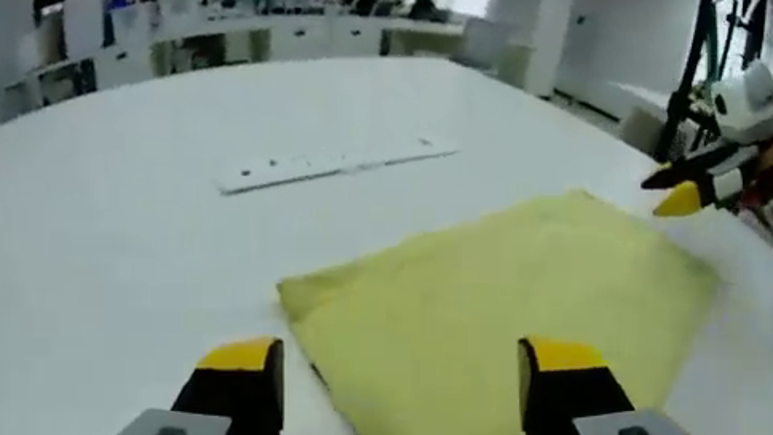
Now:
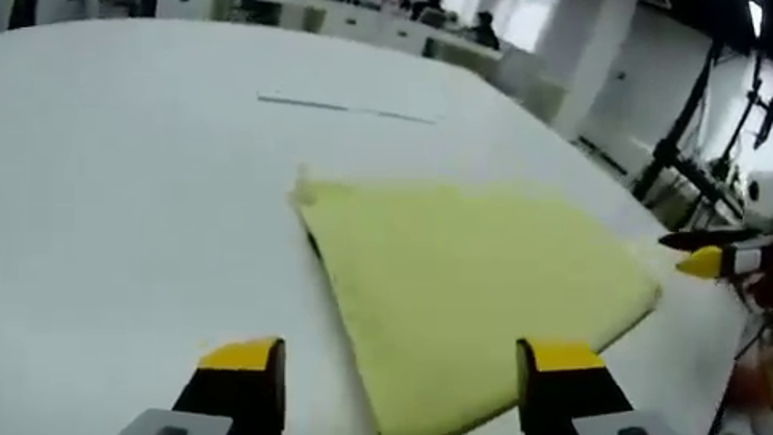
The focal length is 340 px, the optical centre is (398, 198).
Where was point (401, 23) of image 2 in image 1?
[350, 21]
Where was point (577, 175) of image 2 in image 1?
[613, 165]
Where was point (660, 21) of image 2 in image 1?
out of view
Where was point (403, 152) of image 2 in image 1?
[438, 224]
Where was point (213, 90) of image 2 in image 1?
[156, 197]
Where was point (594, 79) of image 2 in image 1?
[556, 30]
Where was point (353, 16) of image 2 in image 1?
[300, 27]
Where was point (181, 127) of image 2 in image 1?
[127, 289]
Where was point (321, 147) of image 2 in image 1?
[332, 264]
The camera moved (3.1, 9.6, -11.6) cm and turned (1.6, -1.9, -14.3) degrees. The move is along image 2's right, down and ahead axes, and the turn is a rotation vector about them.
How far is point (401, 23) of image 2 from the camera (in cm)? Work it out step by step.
Match in image 1: (350, 21)
Lens distortion: too large to triangulate
Estimated depth ≈ 228.4 cm
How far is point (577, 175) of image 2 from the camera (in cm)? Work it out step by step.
Match in image 1: (613, 165)
Lens distortion: too large to triangulate
Estimated depth ≈ 58.9 cm
